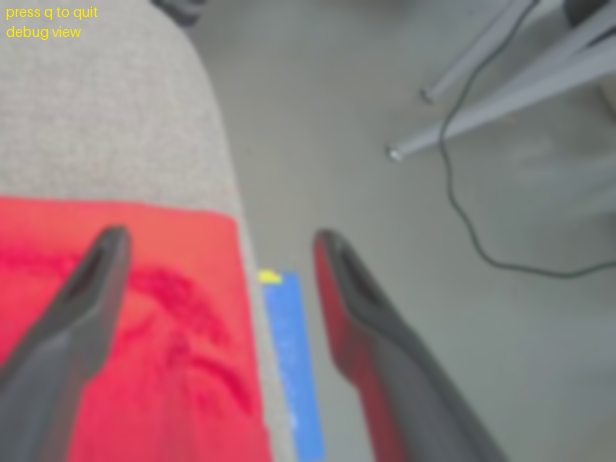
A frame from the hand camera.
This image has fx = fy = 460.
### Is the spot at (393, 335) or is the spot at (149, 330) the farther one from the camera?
The spot at (149, 330) is further.

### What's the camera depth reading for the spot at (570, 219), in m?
1.407 meters from the camera.

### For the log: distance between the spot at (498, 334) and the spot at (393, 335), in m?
Straight line: 1.021 meters.

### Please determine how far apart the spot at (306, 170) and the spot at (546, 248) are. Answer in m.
That's roughly 0.704 meters.

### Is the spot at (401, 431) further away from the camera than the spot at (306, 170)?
no

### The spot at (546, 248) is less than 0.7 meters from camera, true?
no

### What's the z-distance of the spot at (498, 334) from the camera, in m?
It's roughly 1.024 meters from the lens.

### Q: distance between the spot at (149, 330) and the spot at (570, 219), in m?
My estimate is 1.437 meters.

